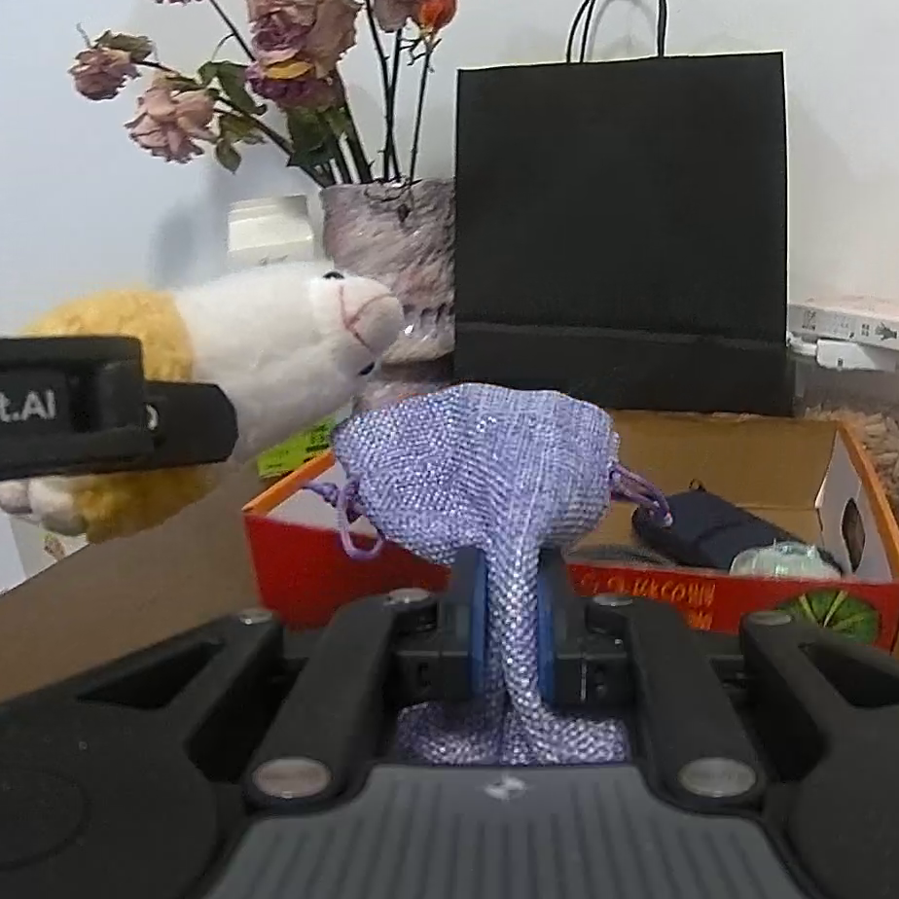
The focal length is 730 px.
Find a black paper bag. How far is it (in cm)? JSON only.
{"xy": [622, 195], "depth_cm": 49.5}
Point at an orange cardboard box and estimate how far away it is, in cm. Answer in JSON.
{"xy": [806, 476], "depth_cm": 48.6}
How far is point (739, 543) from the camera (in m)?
0.39
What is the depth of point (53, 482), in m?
0.15
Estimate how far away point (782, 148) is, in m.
0.43
